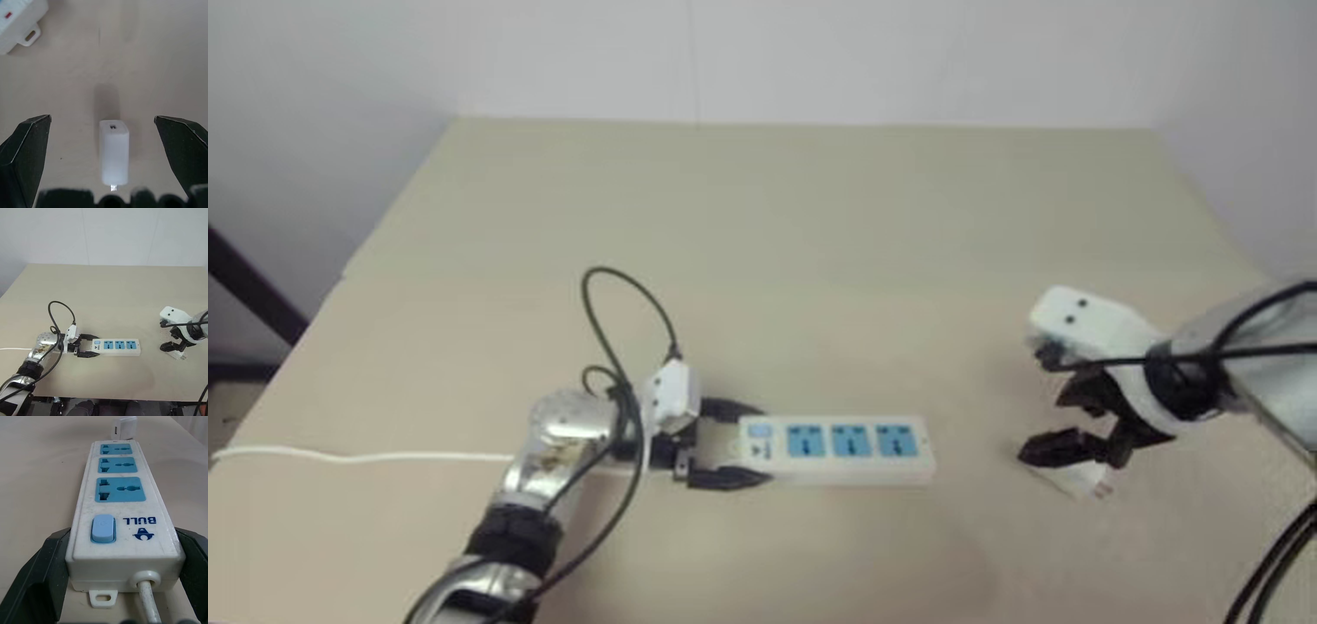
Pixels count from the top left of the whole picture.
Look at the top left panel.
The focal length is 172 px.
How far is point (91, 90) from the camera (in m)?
0.156
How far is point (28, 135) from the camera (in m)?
0.070
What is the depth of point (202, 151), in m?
0.065
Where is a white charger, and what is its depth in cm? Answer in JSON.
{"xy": [114, 151], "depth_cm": 13.9}
